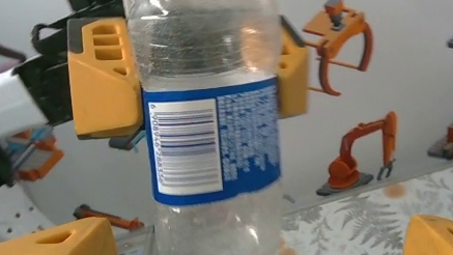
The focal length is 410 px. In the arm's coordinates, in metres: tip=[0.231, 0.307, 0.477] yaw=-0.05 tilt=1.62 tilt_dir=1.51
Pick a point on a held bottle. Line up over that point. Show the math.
Held bottle: pixel (209, 151)
Where the gripper would land: below the image
Gap right in the image ≈ -0.020 m
Gap up in the image ≈ 0.053 m
Image right, in the arm's axes = (cos(yaw), sin(yaw)) = (cos(-0.05), sin(-0.05)) = (0.999, -0.050)
Image up, in the arm's axes = (-sin(yaw), cos(yaw)) = (0.050, 0.999)
Move = gap right · image right + gap up · image up = -0.020 · (0.999, -0.050) + 0.053 · (0.050, 0.999) = (-0.017, 0.054) m
New position = tip + move = (0.231, 0.307) + (-0.017, 0.054) = (0.214, 0.361) m
Length of the move = √((-0.017)² + 0.054²) = 0.057 m
Lined up before the move (within 0.02 m)? 0.057 ≥ 0.02, so no
